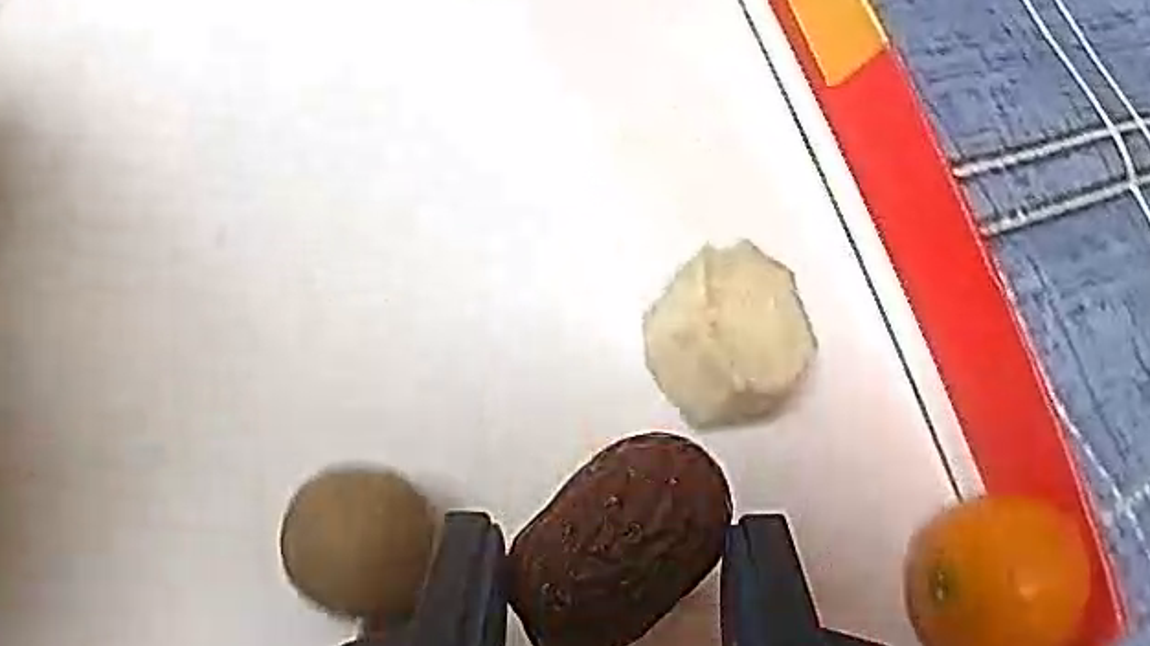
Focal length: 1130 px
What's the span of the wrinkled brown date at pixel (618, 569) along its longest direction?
Around 1.1 in.

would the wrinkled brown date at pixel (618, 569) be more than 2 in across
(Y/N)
N.

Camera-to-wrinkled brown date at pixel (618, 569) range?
Around 4.5 in.

